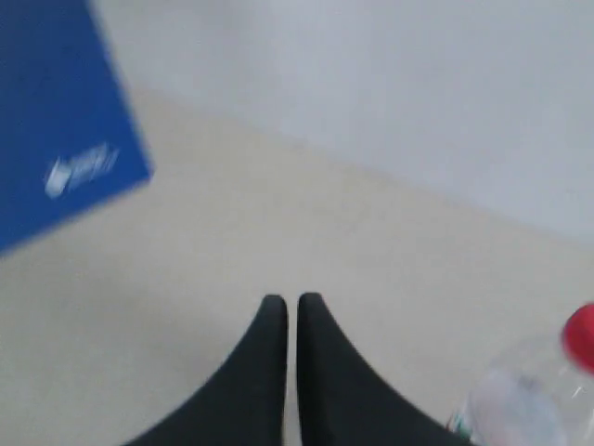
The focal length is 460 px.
At which pixel can you see a bottle, and how far away, in cm?
Answer: x=535, y=400, 28 centimetres
